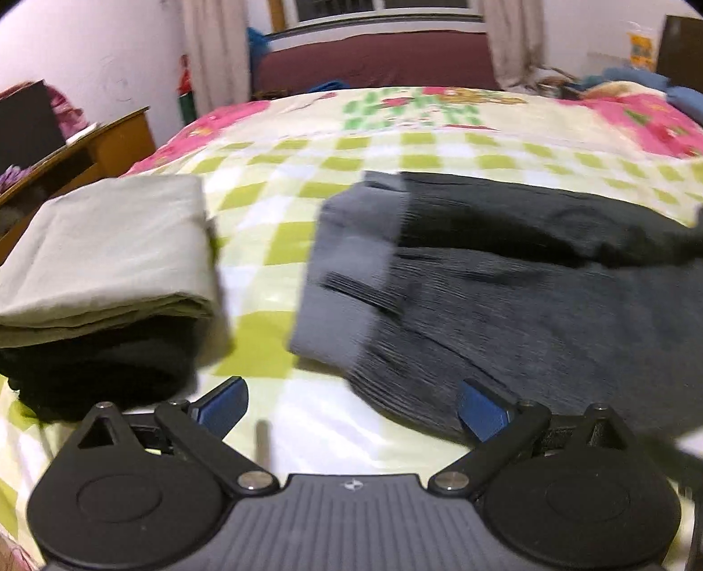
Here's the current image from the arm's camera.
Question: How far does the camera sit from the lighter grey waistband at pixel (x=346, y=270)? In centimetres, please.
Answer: 21.5 cm

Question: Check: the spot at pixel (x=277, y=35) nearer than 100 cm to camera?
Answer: no

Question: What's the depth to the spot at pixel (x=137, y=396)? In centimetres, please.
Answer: 17.9 cm

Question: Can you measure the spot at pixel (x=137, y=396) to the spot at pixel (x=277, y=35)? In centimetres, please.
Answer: 244.1 cm

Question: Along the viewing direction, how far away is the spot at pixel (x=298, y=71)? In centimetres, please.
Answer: 181.7 cm

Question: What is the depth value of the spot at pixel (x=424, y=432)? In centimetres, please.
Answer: 15.3 cm

